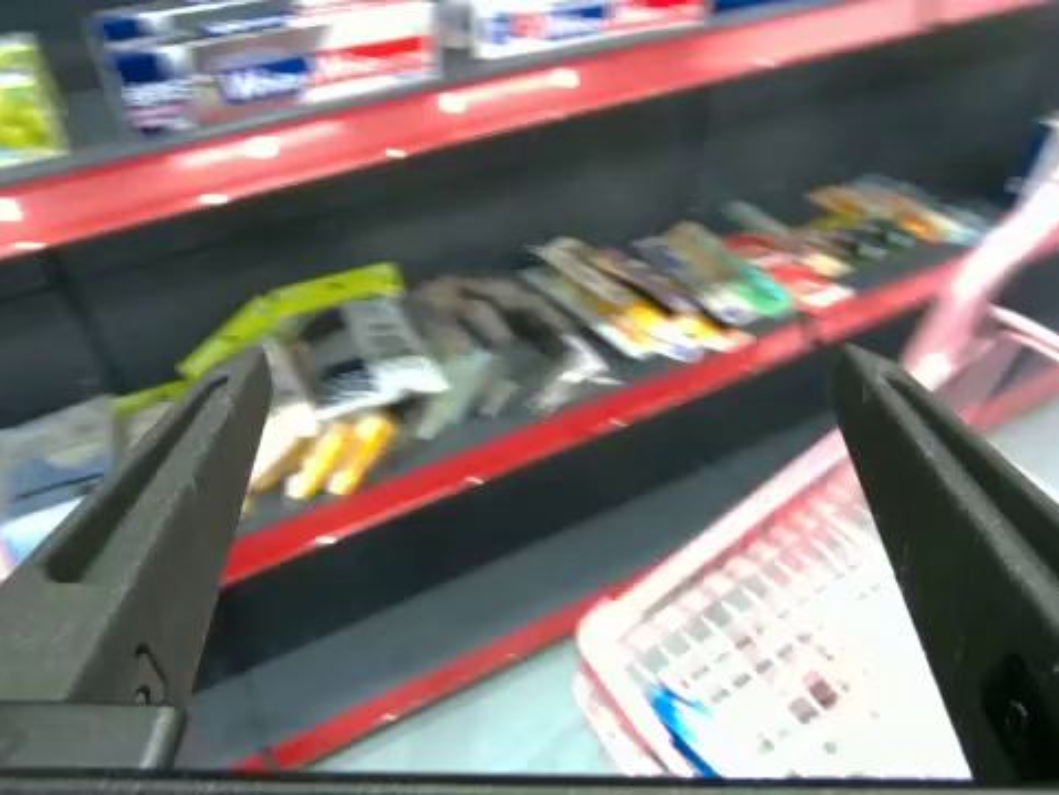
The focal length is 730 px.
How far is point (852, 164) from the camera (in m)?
1.297
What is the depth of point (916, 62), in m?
1.219
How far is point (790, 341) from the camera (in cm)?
102.5
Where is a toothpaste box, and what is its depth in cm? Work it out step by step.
Location: (351, 51)
Edges: (117, 94), (432, 38)
Apparent size = sqrt((432 - 117)^2 + (94 - 38)^2) = 320 px
Actual size: about 23.8 cm
Distance = focal length * actual size / apparent size = 730 * 23.8 / 320 = 54.3 cm
